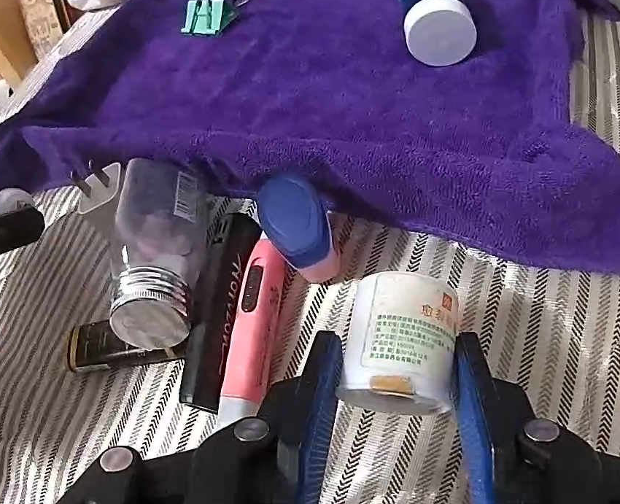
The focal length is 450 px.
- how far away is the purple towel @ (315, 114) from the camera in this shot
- Its depth is about 0.217 m.
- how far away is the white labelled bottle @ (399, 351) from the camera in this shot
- Its depth is about 0.098 m.
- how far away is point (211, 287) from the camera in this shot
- Its depth is about 0.165 m.
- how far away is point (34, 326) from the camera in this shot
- Its depth is about 0.213 m.
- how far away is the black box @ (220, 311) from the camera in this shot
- Its depth is about 0.162 m.
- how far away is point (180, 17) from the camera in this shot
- Its depth is about 0.324 m.
